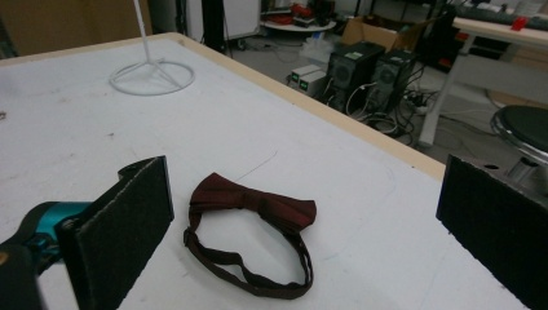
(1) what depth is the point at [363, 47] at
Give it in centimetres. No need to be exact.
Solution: 167 cm.
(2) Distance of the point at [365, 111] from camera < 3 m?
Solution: Yes.
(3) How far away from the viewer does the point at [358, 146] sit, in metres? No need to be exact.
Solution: 0.37 m.
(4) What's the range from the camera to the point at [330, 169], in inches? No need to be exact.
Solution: 13 in.
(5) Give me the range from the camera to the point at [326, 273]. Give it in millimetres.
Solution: 233 mm.
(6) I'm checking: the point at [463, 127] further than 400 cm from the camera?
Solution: No.
